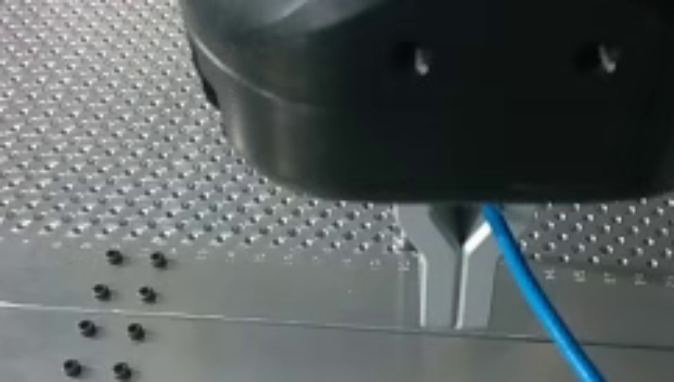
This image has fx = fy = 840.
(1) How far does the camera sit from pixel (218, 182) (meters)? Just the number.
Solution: 0.638
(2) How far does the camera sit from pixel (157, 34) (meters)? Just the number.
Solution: 0.773
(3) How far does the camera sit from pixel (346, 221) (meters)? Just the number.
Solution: 0.606
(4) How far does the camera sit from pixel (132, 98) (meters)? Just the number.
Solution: 0.710
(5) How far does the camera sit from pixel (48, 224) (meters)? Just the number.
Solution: 0.611
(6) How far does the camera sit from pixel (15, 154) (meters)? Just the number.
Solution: 0.665
